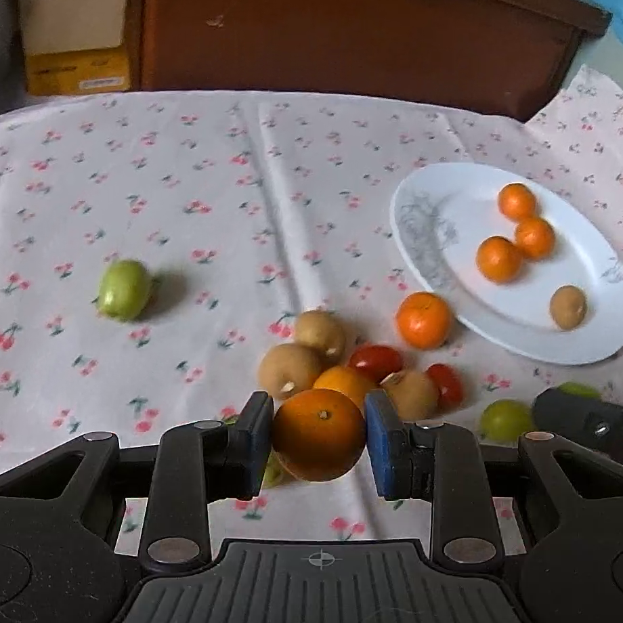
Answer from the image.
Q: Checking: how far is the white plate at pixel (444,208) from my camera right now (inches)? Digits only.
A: 14.7
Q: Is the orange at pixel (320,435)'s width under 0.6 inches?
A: No
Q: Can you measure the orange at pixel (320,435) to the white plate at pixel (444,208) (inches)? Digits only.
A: 10.9
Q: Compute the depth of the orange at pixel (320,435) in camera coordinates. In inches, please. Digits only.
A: 5.2
